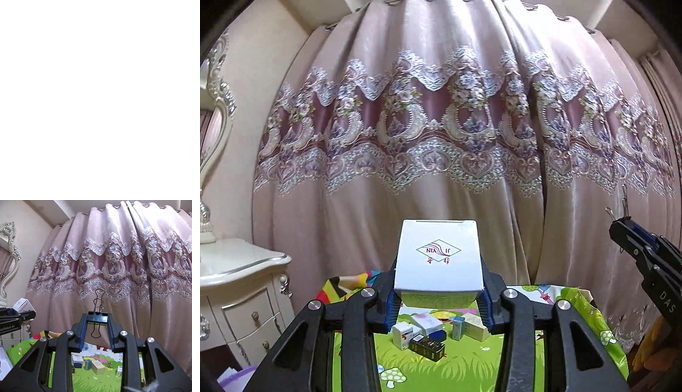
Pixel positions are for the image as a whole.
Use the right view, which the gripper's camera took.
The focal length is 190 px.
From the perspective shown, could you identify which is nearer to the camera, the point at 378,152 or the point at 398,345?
the point at 398,345

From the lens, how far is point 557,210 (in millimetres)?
603

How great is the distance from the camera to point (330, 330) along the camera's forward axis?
6.0cm

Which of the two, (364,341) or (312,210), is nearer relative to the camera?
(364,341)

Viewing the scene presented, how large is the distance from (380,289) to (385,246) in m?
0.704

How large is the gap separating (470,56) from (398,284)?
86.8cm

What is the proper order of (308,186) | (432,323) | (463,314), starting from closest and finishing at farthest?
(432,323) → (463,314) → (308,186)

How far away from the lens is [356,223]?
0.701 meters

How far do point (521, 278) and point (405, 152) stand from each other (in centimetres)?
69.9

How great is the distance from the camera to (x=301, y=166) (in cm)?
62.3

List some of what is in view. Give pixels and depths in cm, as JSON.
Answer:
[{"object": "green cartoon-print cloth", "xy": [441, 368], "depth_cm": 31.3}, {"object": "white box", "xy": [439, 260], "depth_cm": 8.6}]

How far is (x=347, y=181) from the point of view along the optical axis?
662 mm

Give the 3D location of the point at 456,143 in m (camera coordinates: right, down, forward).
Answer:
(0.071, -0.237, 0.656)

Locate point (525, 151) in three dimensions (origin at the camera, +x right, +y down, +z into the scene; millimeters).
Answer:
(325, -213, 614)

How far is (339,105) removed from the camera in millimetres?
603

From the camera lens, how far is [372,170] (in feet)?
2.386

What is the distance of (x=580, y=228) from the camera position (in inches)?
23.82

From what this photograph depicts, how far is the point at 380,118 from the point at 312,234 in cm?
57.0
